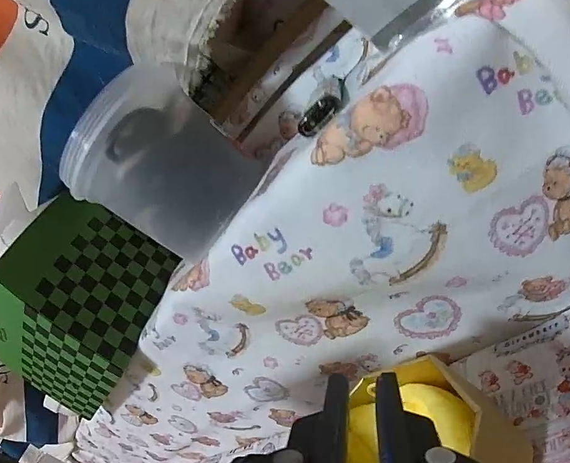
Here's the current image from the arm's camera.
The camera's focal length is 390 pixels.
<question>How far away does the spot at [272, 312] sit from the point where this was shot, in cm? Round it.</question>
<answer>approximately 20 cm</answer>
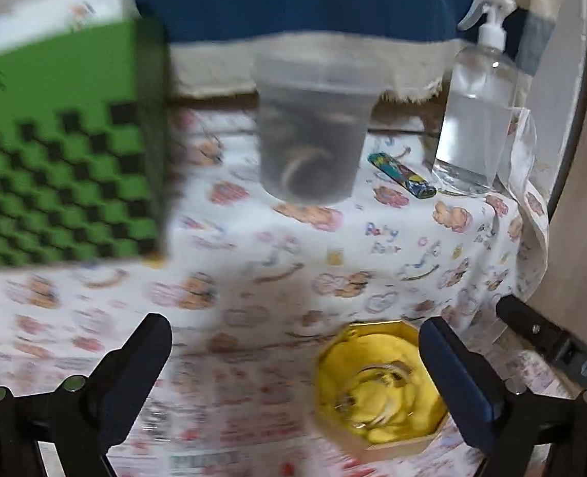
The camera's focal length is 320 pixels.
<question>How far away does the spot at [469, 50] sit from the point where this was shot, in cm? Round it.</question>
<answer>approximately 22 cm</answer>
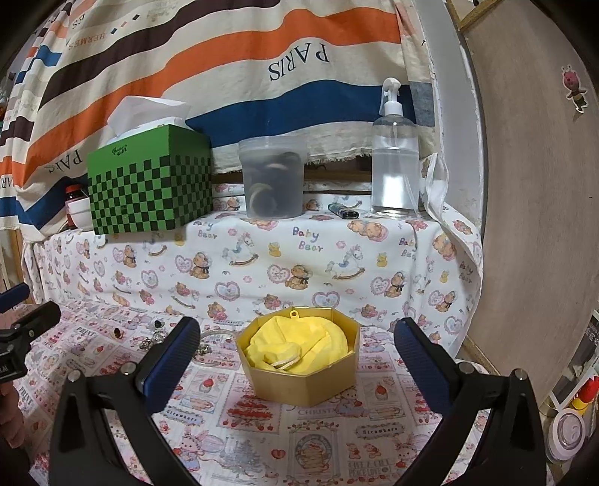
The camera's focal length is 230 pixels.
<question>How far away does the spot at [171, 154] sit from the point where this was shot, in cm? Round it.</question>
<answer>approximately 23 cm</answer>
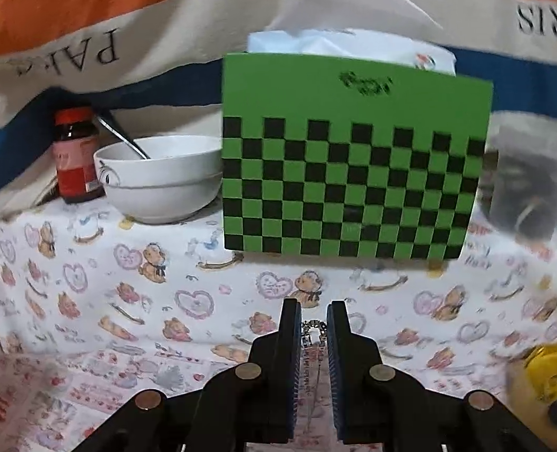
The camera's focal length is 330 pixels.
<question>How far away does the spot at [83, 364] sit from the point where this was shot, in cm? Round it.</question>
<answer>approximately 27 cm</answer>
